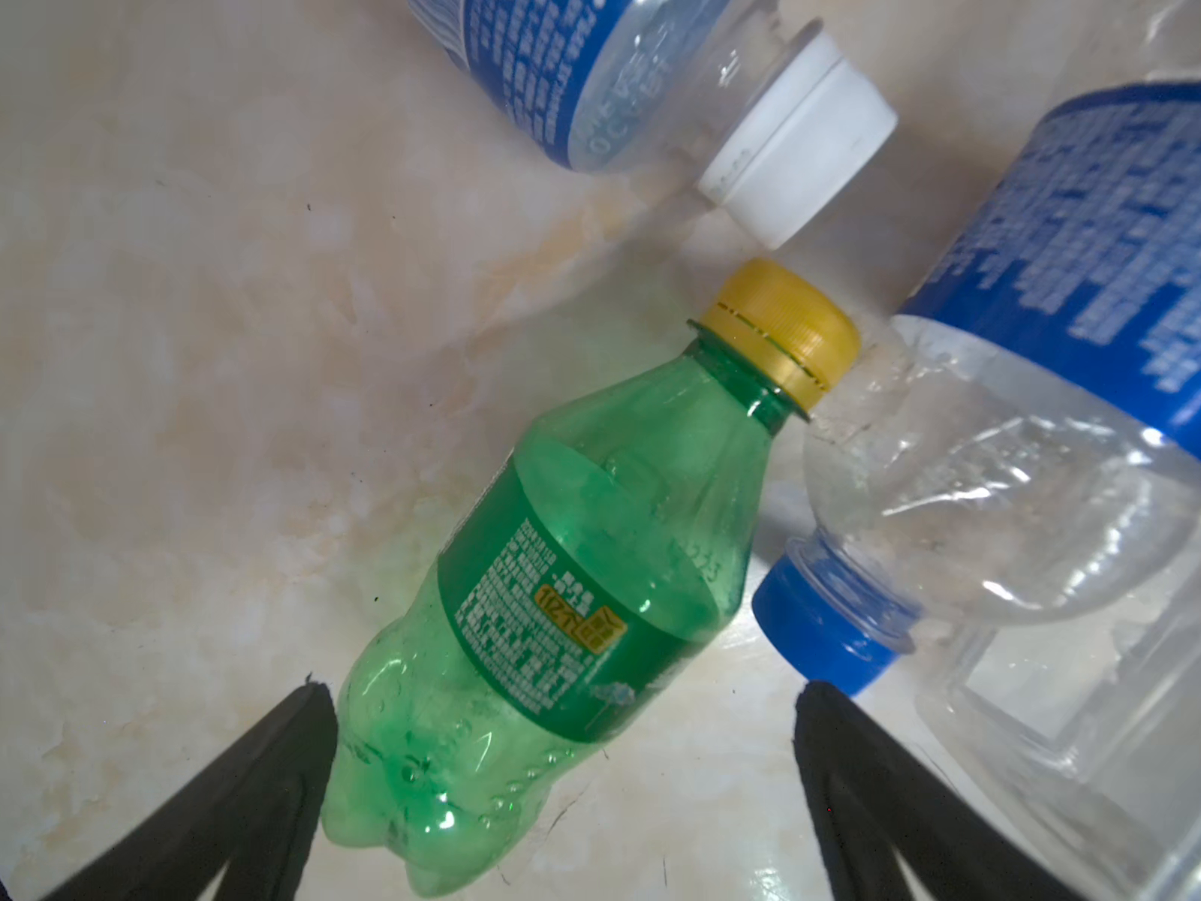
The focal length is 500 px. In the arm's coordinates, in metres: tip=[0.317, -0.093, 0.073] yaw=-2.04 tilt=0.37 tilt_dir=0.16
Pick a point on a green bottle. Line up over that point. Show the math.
Green bottle: pixel (579, 561)
Going straight down, the gripper lands at: (559, 706)
Error right in the image ~ 0.004 m
Error up in the image ~ 0.028 m
Image right, in the arm's axes = (cos(yaw), sin(yaw)) = (cos(-2.04), sin(-2.04)) = (-0.452, -0.892)
Image up, in the arm's axes = (-sin(yaw), cos(yaw)) = (0.892, -0.452)
Move = error right * image right + error up * image up = 0.004 * (-0.452, -0.892) + 0.028 * (0.892, -0.452) = (0.023, -0.016) m
Goal = tip + move = (0.317, -0.093) + (0.023, -0.016) = (0.340, -0.109) m
Distance to move = sqrt(0.023**2 + (-0.016)**2) = 0.028 m
Lined up already (within 0.02 m)? 0.028 >= 0.02, so no
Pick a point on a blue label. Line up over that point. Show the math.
Blue label: pixel (1106, 263)
Going straight down, the gripper lands at: (559, 706)
Error right in the image ~ 0.082 m
Error up in the image ~ 0.076 m
Image right, in the arm's axes = (cos(yaw), sin(yaw)) = (cos(-2.04), sin(-2.04)) = (-0.452, -0.892)
Image up, in the arm's axes = (-sin(yaw), cos(yaw)) = (0.892, -0.452)
Move = error right * image right + error up * image up = 0.082 * (-0.452, -0.892) + 0.076 * (0.892, -0.452) = (0.031, -0.107) m
Goal = tip + move = (0.317, -0.093) + (0.031, -0.107) = (0.348, -0.200) m
Distance to move = sqrt(0.031**2 + (-0.107)**2) = 0.111 m
Lined up already (within 0.02 m)? 0.111 >= 0.02, so no
